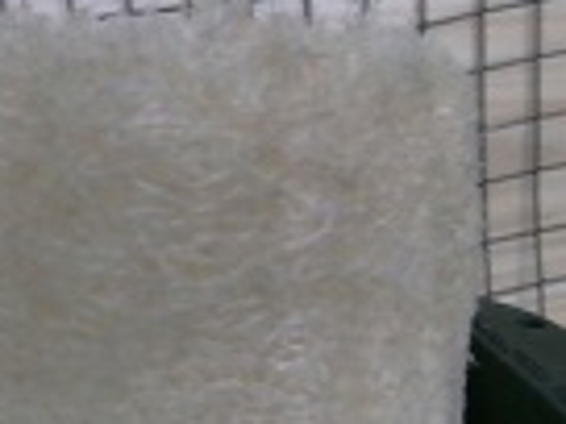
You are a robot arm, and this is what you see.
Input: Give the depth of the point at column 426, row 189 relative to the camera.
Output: 0.078 m
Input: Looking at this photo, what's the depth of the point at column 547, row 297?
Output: 0.235 m
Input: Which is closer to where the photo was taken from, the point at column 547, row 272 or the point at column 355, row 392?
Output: the point at column 355, row 392
